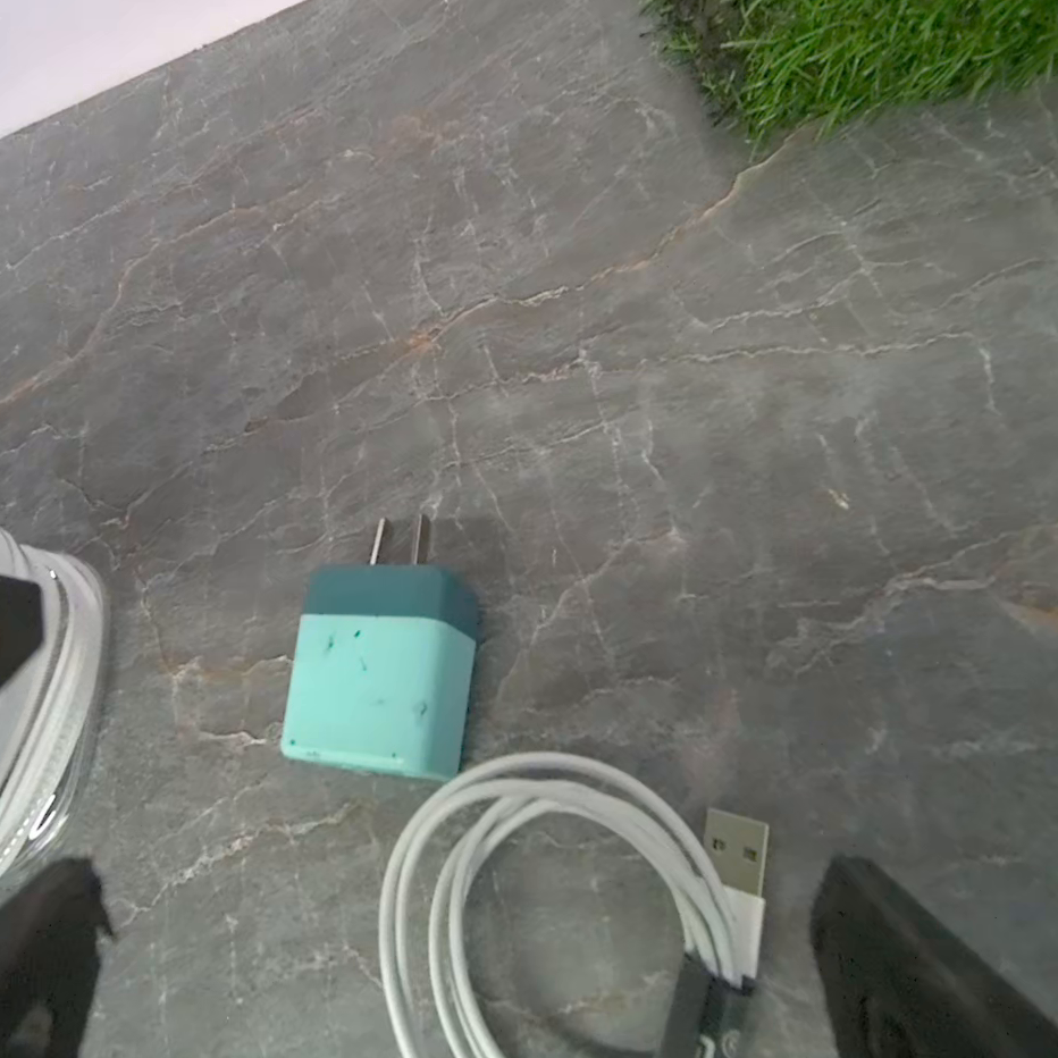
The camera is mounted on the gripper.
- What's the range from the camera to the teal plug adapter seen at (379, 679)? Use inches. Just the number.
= 7.1
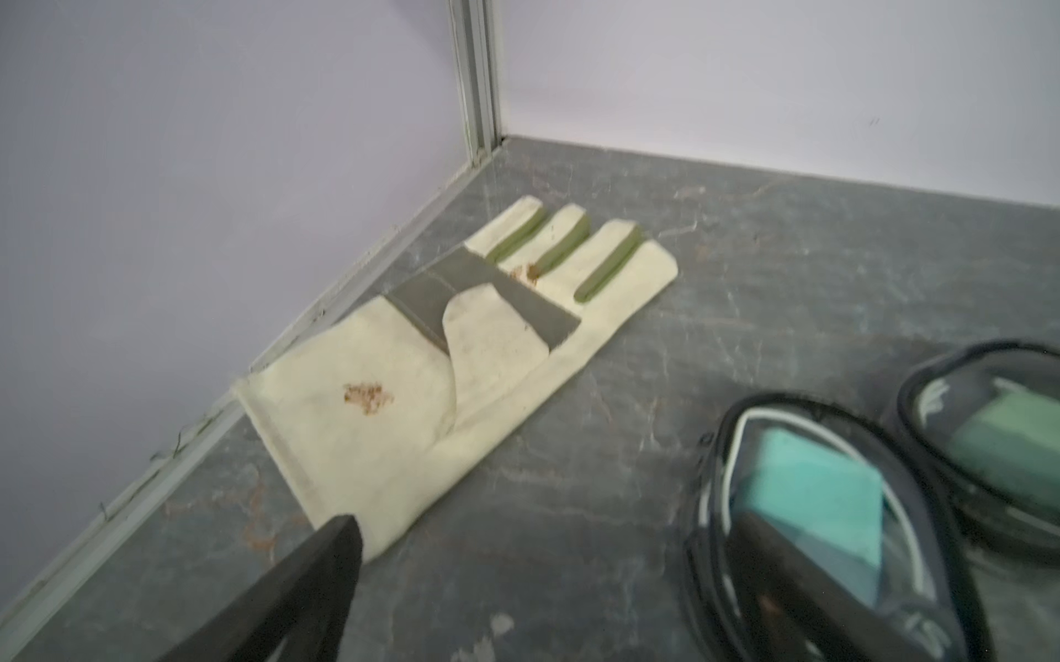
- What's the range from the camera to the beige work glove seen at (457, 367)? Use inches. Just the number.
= 8.1
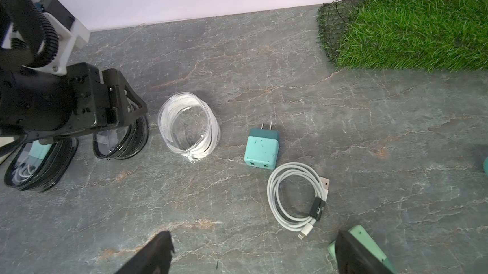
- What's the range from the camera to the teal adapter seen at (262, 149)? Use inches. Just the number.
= 9.8
